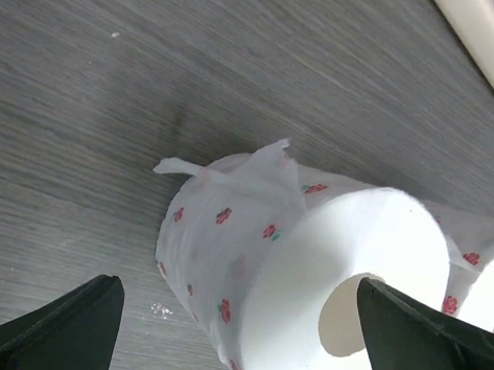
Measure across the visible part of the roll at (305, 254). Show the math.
Physical size ≈ 10.0 cm
Edge pixels: (202, 328), (398, 190)
Size in the image = √((398 - 202)² + (328 - 190)²) = 240 px
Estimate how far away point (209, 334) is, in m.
0.180
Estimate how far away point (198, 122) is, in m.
0.233
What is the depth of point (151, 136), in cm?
22.4
